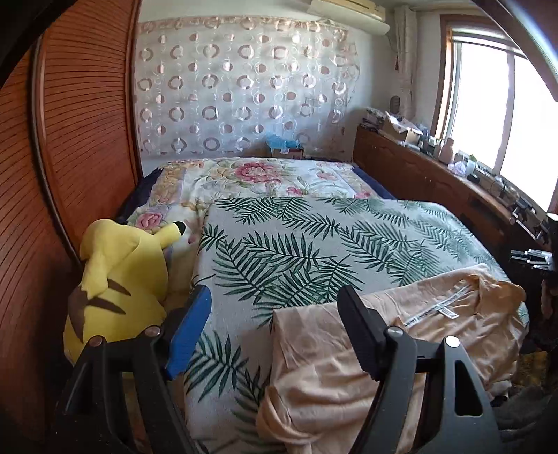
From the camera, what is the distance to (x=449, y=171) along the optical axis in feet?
3.581

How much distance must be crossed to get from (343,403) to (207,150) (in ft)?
6.907

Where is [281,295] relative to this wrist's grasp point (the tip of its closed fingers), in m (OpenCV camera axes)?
(0.009, 0.038, 0.119)

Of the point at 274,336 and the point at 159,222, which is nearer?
the point at 274,336

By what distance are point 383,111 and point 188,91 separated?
2.028 m

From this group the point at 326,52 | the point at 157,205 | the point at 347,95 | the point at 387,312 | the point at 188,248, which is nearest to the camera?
the point at 387,312

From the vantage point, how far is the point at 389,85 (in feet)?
5.698

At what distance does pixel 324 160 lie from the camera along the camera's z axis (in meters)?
2.041

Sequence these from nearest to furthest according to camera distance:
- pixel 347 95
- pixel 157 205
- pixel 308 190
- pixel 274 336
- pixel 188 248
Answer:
pixel 274 336, pixel 188 248, pixel 157 205, pixel 308 190, pixel 347 95

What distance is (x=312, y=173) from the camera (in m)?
1.303

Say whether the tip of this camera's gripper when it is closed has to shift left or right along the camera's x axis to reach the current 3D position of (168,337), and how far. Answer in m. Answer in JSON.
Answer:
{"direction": "left", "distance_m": 0.040}

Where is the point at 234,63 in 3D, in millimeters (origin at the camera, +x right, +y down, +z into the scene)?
(-347, -1499, 1436)

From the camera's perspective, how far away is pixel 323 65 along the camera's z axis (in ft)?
5.103

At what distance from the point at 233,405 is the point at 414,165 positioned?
72.43 inches

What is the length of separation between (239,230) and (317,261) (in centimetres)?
13.3

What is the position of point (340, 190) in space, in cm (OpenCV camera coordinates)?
(36.8, -24.1, 113.1)

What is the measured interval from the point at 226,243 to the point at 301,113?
1.967 m

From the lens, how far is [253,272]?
0.907 ft

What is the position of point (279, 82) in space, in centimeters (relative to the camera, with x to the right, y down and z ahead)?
(5.7, -139.5, 163.0)

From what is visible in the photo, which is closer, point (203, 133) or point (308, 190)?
point (308, 190)

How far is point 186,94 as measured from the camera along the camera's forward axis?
1508 mm

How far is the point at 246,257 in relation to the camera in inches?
11.68

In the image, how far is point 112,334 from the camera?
250mm

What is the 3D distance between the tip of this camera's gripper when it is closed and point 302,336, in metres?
0.094

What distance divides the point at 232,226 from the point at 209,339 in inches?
7.78

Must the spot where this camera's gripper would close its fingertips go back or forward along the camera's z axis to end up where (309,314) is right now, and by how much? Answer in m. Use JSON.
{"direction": "forward", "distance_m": 0.081}

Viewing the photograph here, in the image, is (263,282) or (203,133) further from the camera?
(203,133)
